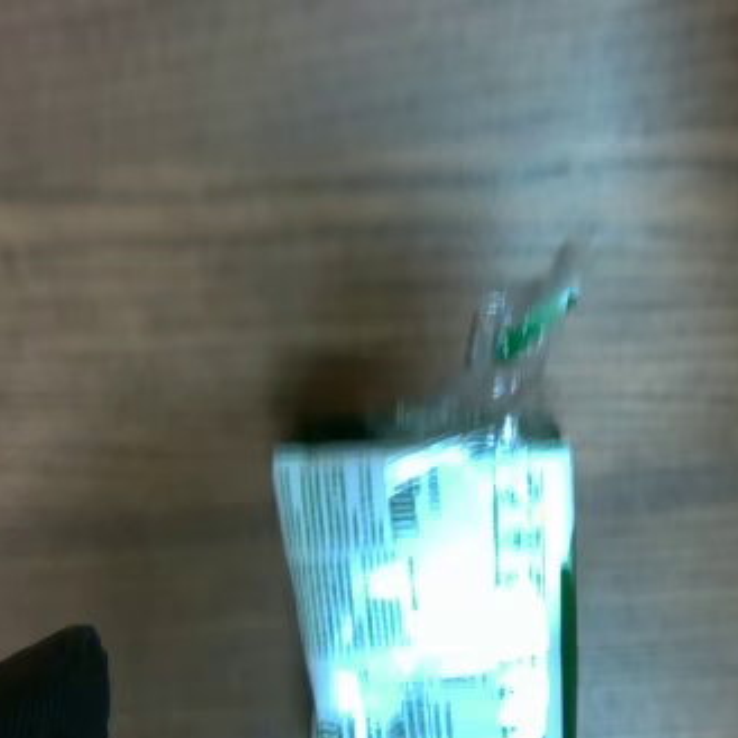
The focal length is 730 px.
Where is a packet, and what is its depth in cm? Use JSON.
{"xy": [422, 492], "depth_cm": 13.6}
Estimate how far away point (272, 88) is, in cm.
14.9
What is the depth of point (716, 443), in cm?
16.5
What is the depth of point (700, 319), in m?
0.160
